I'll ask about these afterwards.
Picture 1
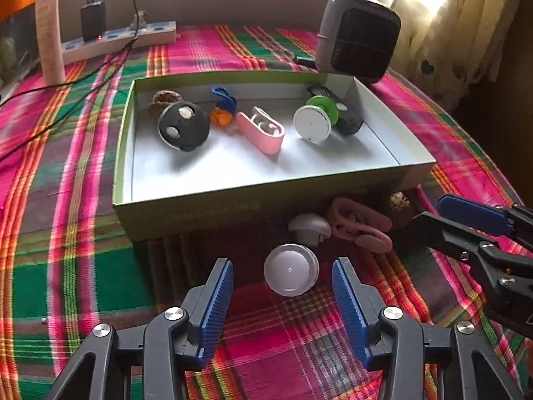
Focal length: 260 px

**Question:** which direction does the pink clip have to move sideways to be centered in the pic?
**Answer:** left

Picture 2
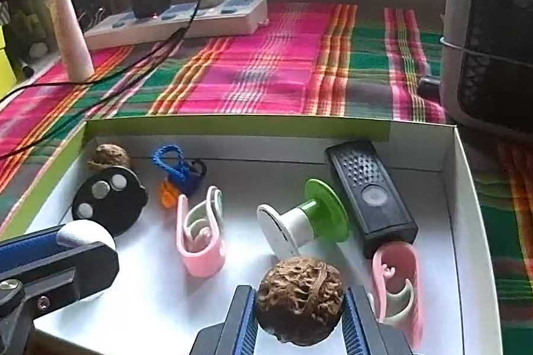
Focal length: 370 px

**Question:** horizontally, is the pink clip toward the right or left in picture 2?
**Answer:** right

